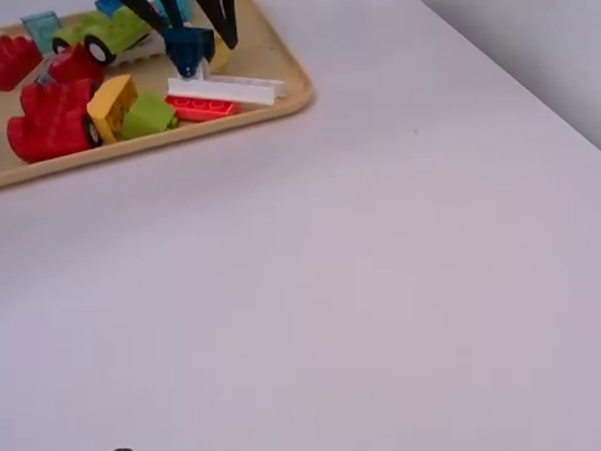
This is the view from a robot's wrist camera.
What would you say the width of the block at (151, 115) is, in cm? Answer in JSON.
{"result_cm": 4}
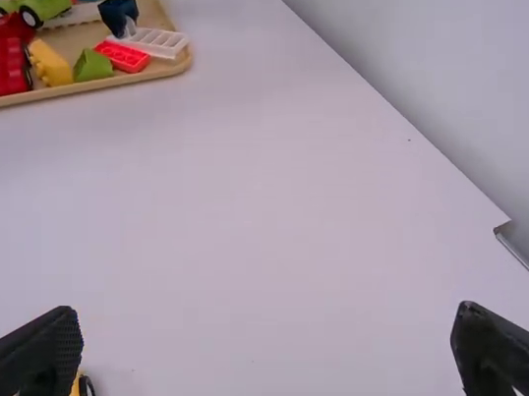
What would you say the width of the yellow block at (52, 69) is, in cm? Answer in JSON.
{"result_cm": 3}
